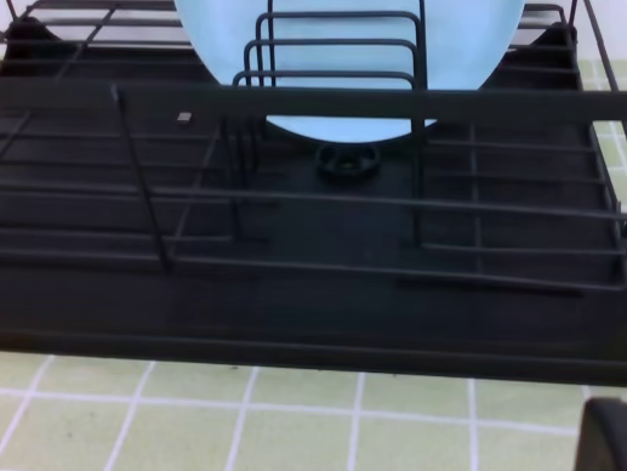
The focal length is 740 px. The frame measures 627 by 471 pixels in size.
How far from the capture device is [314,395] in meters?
0.323

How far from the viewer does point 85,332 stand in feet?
1.139

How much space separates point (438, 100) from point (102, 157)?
10.53 inches

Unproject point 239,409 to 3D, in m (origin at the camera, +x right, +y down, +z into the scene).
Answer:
(-0.032, 0.075, 0.319)

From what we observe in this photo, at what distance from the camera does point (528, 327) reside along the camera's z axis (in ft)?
1.129

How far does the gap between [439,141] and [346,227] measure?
0.104 meters

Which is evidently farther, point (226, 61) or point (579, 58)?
point (579, 58)

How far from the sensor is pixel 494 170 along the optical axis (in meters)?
0.447

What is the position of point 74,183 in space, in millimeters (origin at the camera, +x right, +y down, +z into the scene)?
(-145, -31, 454)

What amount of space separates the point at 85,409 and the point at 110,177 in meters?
0.177

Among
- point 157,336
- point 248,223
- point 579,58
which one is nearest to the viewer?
point 157,336

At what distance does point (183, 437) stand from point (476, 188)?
0.224 metres

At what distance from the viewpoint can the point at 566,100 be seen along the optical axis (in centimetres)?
27.0

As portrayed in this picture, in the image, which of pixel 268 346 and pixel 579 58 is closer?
pixel 268 346

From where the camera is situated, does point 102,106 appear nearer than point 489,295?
Yes

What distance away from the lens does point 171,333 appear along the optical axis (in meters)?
0.347

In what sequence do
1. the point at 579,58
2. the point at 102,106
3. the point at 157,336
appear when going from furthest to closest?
the point at 579,58
the point at 157,336
the point at 102,106

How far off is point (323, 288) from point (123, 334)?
0.099 metres

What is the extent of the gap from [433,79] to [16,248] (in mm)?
253

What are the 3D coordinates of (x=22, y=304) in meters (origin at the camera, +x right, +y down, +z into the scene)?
(-0.144, 0.034, 0.370)

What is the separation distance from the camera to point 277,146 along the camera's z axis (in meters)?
0.474

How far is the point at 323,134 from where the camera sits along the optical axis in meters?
0.450

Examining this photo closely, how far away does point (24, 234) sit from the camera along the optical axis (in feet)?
1.355
